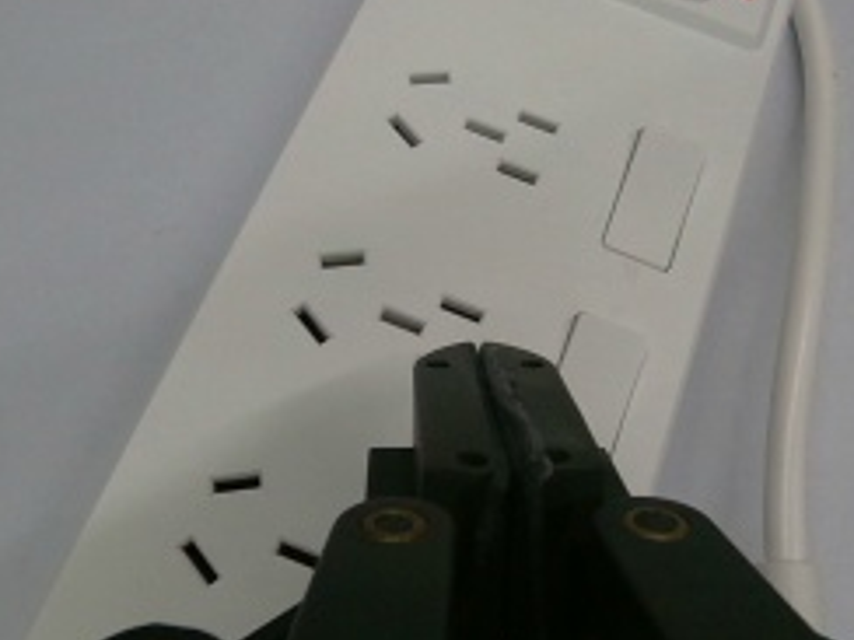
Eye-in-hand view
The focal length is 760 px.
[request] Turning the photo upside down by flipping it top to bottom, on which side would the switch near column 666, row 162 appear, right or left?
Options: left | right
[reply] right
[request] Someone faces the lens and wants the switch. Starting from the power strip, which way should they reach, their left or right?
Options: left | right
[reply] left
